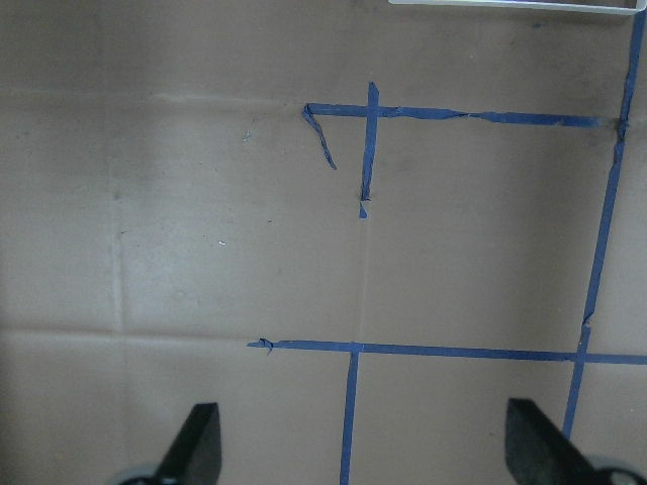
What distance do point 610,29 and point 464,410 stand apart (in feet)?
1.313

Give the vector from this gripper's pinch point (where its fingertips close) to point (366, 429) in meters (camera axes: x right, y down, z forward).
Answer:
(0.033, 0.147, 0.354)

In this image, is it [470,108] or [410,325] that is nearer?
[470,108]

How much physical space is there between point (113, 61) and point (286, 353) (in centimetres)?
32.9

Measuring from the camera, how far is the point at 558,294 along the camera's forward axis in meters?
0.480

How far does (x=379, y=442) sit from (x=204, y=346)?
21.8cm

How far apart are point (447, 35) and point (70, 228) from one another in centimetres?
40.6

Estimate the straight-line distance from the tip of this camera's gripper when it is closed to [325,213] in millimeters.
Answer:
315

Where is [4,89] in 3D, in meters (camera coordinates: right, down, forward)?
(-0.301, -0.144, 0.438)

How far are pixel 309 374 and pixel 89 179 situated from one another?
296mm

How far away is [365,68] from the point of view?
0.433 meters

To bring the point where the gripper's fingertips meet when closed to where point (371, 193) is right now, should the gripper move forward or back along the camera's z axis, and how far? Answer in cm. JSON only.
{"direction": "forward", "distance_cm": 29.8}

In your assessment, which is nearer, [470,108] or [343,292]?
[470,108]

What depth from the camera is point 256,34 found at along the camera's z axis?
0.427 metres

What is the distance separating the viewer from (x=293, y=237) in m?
0.468

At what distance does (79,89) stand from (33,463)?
0.415 meters

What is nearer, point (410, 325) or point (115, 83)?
point (115, 83)

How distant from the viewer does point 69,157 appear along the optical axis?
0.452m

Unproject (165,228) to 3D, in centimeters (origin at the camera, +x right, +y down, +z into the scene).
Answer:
(-15.9, -1.4, 46.7)

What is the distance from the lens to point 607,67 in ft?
1.417

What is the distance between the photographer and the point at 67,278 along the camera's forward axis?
1.570 feet

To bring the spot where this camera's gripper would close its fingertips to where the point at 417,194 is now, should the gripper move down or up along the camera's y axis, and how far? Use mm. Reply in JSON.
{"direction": "up", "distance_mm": 104}

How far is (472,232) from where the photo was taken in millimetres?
466

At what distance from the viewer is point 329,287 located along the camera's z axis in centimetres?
47.9

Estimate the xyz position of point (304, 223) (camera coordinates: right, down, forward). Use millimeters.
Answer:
(-21, -19, 465)
